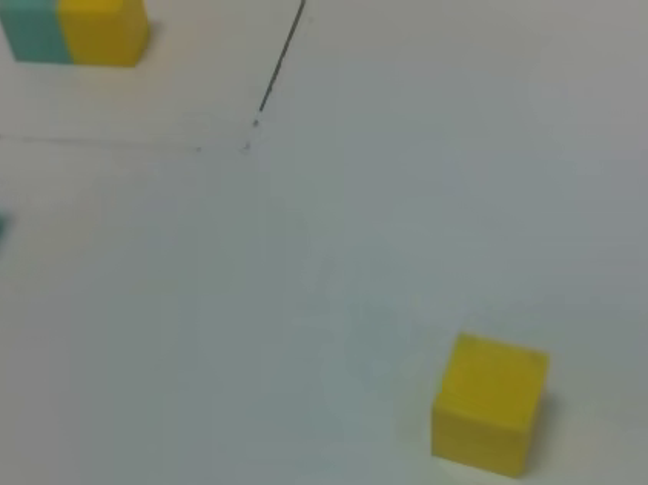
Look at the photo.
The yellow cube near column 490, row 402 — how wide is it in reality in cm? -> 4.0
Camera-to-yellow cube near column 490, row 402 range in cm? -> 37.2
How much distance separates the camera from the template near column 76, row 28 in cm? -> 56.3
